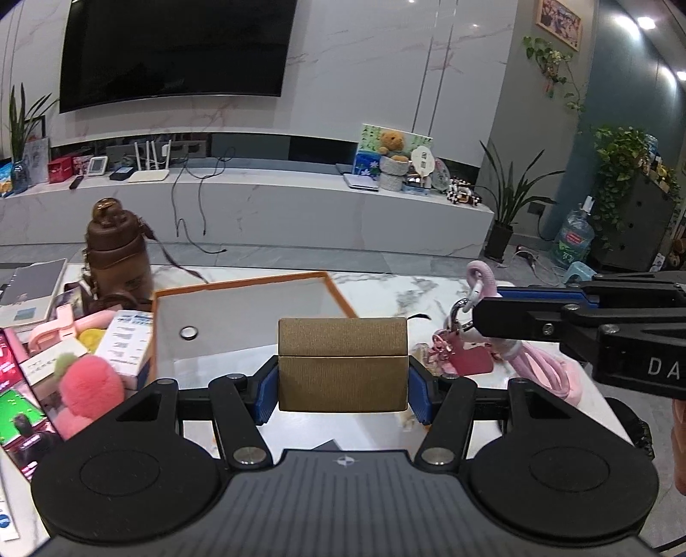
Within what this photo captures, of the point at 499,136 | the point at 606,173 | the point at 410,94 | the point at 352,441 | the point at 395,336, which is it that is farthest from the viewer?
the point at 606,173

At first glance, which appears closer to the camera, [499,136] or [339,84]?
[339,84]

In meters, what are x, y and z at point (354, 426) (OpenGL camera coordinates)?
(0.012, -0.163, -0.350)

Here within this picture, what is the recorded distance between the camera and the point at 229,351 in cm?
40.5

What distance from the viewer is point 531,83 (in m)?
1.406

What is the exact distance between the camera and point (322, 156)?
5.127ft

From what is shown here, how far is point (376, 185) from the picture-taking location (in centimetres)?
152.6

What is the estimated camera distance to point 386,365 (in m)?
0.131

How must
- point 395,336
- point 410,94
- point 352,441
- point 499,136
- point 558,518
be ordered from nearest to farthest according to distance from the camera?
point 558,518 → point 395,336 → point 352,441 → point 410,94 → point 499,136

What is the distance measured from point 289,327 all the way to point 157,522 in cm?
10.0

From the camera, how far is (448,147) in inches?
63.27

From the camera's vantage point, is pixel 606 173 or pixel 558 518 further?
pixel 606 173

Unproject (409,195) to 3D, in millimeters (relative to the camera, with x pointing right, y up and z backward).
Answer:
(317, 451, -1517)

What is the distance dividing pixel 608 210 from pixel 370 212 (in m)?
1.943

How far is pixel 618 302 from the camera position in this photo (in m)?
0.120

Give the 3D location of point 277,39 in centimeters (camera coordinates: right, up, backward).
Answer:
(-29.4, 107.2, -106.2)

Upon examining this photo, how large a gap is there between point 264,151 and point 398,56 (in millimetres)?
837

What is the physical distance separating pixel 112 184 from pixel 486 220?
1.919 meters

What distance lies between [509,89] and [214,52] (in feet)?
5.202

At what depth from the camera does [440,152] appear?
1.619 m

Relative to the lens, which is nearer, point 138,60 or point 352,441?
point 352,441

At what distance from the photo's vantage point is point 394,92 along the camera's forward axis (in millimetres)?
1388

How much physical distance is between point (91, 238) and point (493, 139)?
1938 mm
